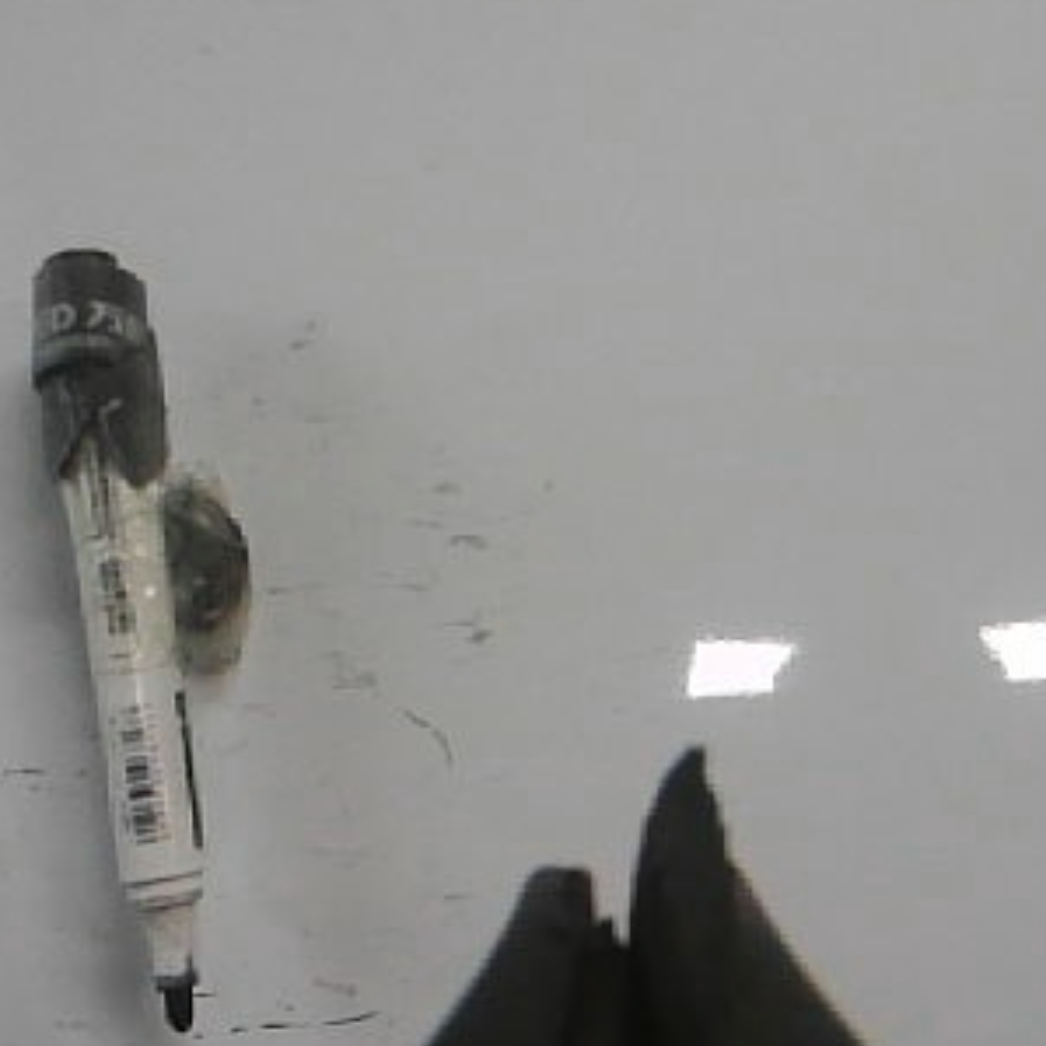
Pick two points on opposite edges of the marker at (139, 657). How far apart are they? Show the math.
Actual size ≈ 13.3 cm
Endpoints: (77, 249), (192, 996)
Size in pixels = √((192 − 77)² + (996 − 249)²) = 756 px
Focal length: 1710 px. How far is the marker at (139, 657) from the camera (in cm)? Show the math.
Depth = focal length × actual size / size in pixels = 1710 × 13.3 / 756 = 30.1 cm
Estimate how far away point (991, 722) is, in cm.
32.9
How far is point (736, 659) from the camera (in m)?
0.329
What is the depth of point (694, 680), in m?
0.328
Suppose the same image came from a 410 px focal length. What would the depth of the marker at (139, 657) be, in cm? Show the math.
Depth = focal length × actual size / size in pixels = 410 × 13.3 / 756 = 7.2 cm
